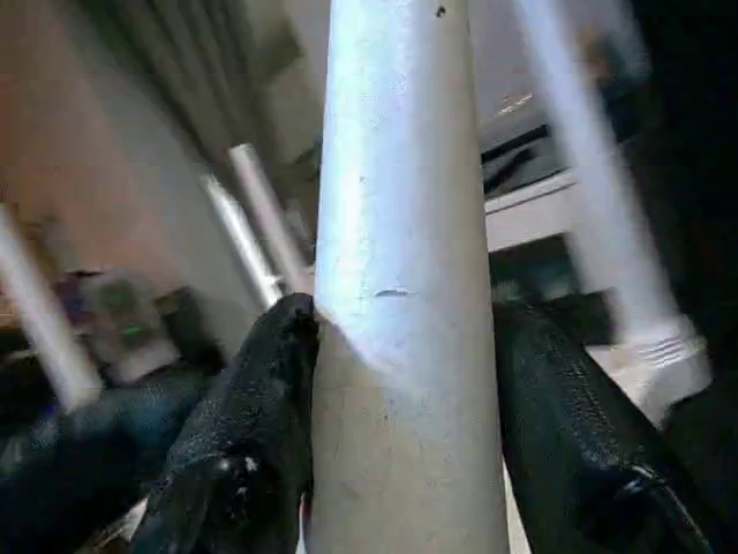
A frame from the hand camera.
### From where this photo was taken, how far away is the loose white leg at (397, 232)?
9.3cm.

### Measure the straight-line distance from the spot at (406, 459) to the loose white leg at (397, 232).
4.3cm.

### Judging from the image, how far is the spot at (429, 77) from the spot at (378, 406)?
7.5cm.

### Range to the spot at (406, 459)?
7.8cm.

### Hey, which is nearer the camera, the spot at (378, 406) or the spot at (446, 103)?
The spot at (378, 406).

